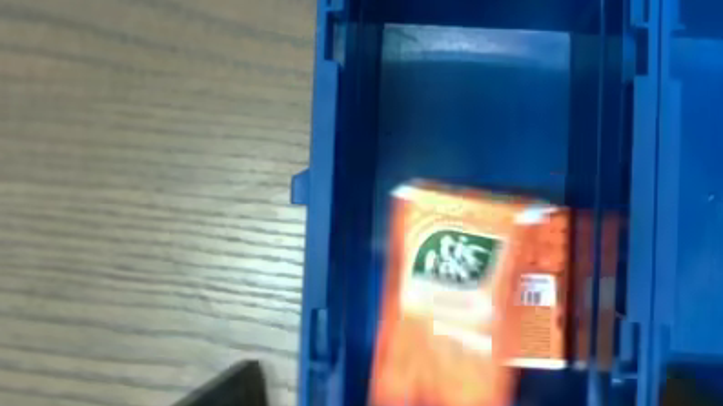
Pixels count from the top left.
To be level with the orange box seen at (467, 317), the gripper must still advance 9.3 centimeters.
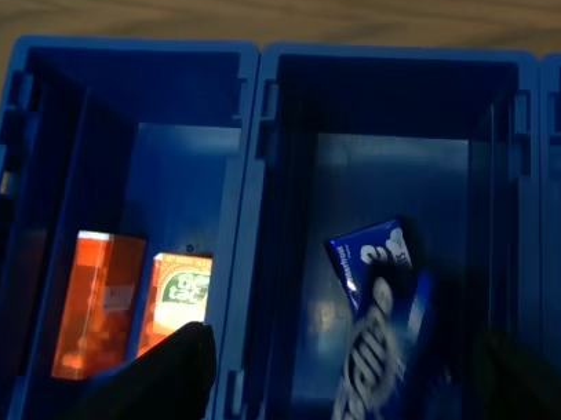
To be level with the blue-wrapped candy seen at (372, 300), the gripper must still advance 6.6 centimeters.
